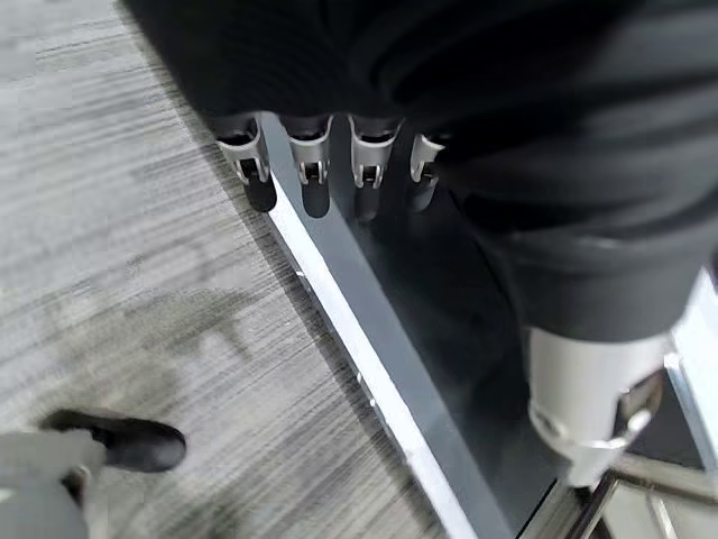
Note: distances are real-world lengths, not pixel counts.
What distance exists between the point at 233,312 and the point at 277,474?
29.0 centimetres

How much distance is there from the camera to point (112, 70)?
582mm

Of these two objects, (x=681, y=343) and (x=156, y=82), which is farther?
(x=156, y=82)

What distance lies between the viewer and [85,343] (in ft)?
1.709

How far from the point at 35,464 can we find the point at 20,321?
0.865 ft

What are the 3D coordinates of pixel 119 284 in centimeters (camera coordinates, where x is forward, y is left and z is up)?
(54.7, 38.3, 0.6)

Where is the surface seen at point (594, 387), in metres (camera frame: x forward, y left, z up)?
(0.054, -0.035, -0.015)

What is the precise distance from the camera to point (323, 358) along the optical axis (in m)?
0.670

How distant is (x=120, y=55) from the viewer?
589mm

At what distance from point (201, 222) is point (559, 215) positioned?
0.648 metres

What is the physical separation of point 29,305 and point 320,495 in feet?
1.792

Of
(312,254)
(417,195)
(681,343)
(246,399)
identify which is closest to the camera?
(417,195)

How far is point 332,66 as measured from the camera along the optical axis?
0.062 m

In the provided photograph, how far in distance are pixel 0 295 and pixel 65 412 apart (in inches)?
7.35

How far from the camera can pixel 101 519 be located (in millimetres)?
500

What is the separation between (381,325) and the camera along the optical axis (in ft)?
1.812

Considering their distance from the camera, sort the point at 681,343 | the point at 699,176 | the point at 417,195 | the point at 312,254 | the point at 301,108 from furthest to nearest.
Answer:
the point at 312,254 → the point at 681,343 → the point at 417,195 → the point at 301,108 → the point at 699,176

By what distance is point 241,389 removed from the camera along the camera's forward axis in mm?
601

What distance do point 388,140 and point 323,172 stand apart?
50 mm

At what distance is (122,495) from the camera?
1.688 ft

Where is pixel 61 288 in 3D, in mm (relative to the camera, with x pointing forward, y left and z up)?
(517, 449, 1)

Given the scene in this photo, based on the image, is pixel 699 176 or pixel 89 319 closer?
pixel 699 176

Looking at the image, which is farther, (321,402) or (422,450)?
(321,402)
